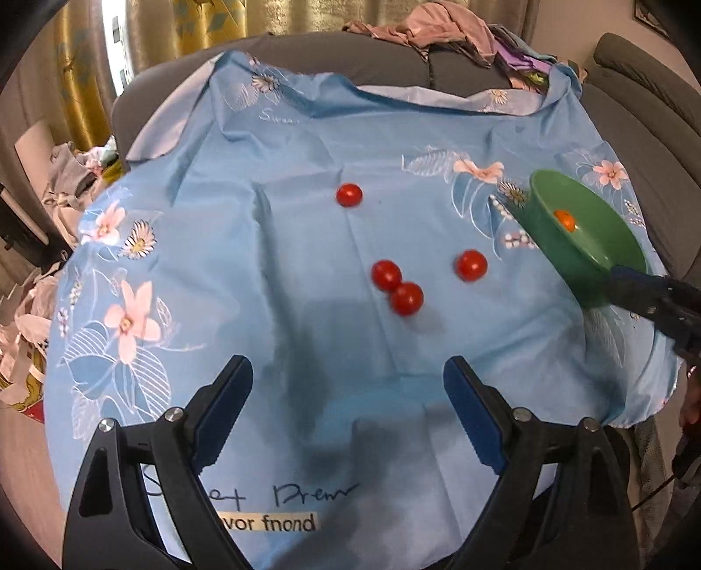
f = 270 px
<question>What's the depth of the point at (200, 161) in this frame? Roughly is fine.</question>
<answer>Roughly 356 mm</answer>
<question>Assess if the point at (225, 501) is at a larger distance from the camera than the point at (521, 290).</question>
<answer>No</answer>
<question>How much distance separates the camera from the point at (352, 370)? Roughly is fine.</question>
<answer>Roughly 197 mm</answer>
<question>quick q: the point at (447, 141) under 200 mm from the cam?</question>
<answer>No</answer>
<question>The point at (447, 141) is how far from the point at (352, 370)? Roughly is fine.</question>
<answer>Roughly 434 mm</answer>
<question>Based on this photo, what's the distance between the point at (521, 290) and the point at (404, 280)? Roughly is fine.</question>
<answer>Roughly 124 mm</answer>
<question>how far is the point at (200, 161) from the point at (217, 196) in real life
Roughly is fine.</question>
<answer>Roughly 151 mm</answer>
<question>Say whether the point at (404, 280) is located less than 600 mm from the camera that shot this.</question>
<answer>Yes</answer>
